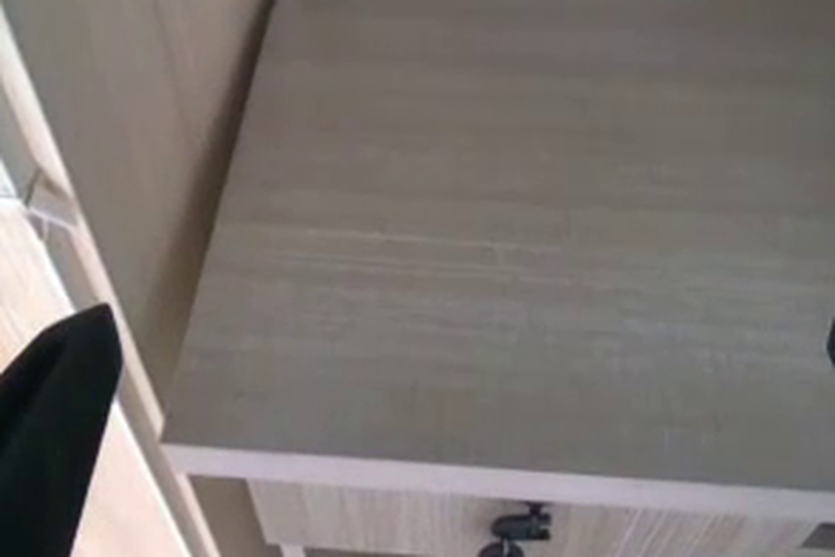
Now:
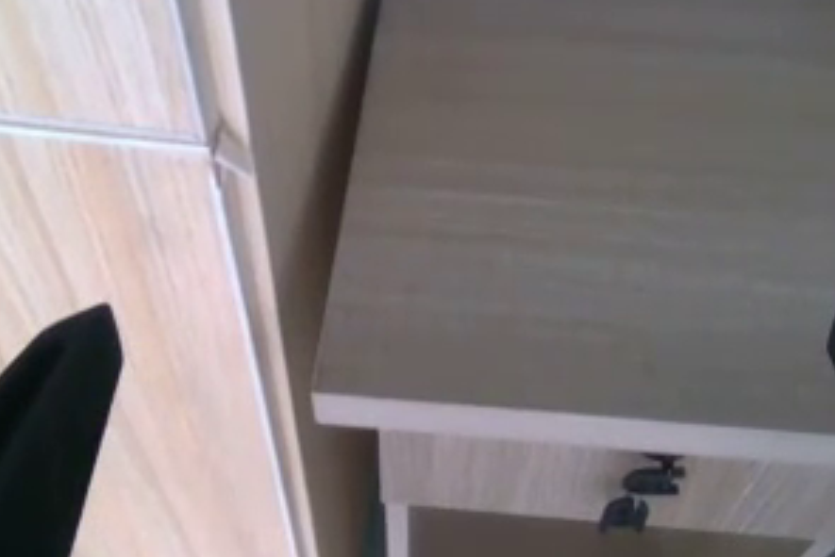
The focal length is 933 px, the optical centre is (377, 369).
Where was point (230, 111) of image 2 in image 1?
[44, 161]
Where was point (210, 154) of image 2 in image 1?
[24, 206]
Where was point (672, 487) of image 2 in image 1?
[542, 533]
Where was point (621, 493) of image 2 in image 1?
[492, 539]
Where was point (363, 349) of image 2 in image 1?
[217, 397]
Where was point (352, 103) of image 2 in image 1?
[236, 134]
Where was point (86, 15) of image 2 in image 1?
out of view
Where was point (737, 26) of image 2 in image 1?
[630, 50]
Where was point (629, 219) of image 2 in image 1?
[502, 254]
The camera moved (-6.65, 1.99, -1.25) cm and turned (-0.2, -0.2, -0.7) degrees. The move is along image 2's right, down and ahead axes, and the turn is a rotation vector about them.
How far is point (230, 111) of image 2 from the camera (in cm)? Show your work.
In image 1: (44, 161)
Lens distortion: small
Without the rotation = (44, 161) rotated by (0.2, 0.2, 0.7) degrees = (50, 154)
Disparity in x = 50 - 230 = -180 px
Pixels from centre = 50 - 377 = -327 px
Depth = (focal length * move right - pixels from centre * move ahead) / disparity = (933 * (-6.65) - (-327) * (-1.25)) / (-180) = (-6204.45 - 408.75) / (-180) = -6613.2 / (-180) = 36.7 cm
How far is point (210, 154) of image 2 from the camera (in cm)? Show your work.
In image 1: (24, 206)
Lens distortion: small
Without the rotation = (24, 206) rotated by (0.2, 0.2, 0.7) degrees = (30, 199)
Disparity in x = 30 - 210 = -180 px
Pixels from centre = 30 - 377 = -347 px
Depth = (focal length * move right - pixels from centre * move ahead) / disparity = (933 * (-6.65) - (-347) * (-1.25)) / (-180) = (-6204.45 - 433.75) / (-180) = -6638.2 / (-180) = 36.9 cm
